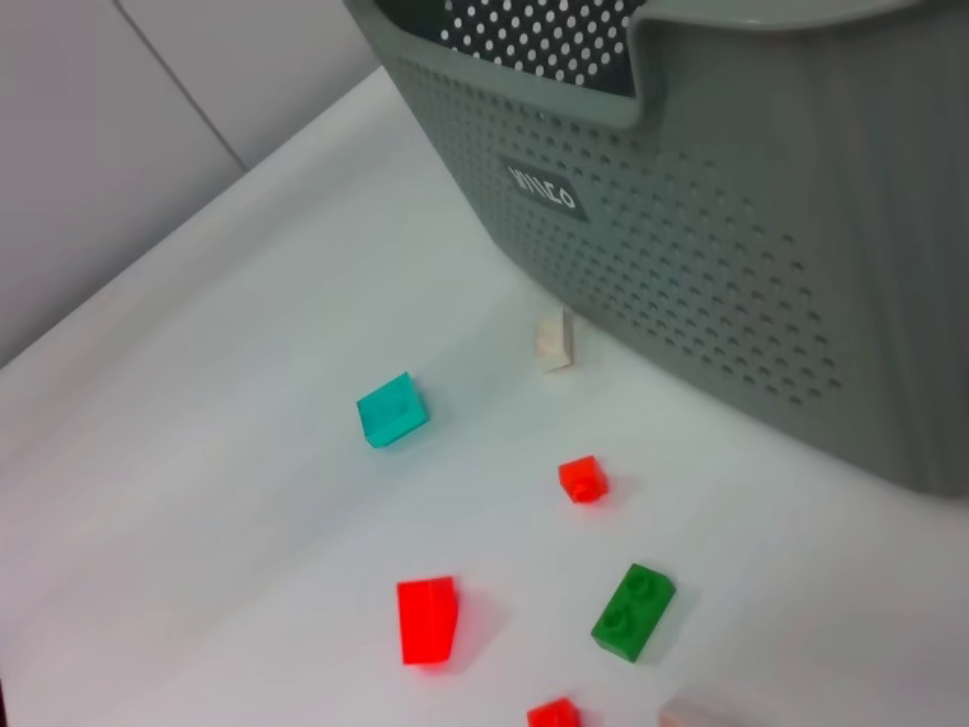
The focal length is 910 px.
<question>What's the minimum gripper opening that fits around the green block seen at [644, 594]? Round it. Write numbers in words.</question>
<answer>Two centimetres</answer>
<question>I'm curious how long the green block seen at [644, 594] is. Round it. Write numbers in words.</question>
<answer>Three centimetres</answer>
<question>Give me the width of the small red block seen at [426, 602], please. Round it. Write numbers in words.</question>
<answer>Two centimetres</answer>
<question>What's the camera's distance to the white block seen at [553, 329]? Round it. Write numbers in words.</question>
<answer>Forty-five centimetres</answer>
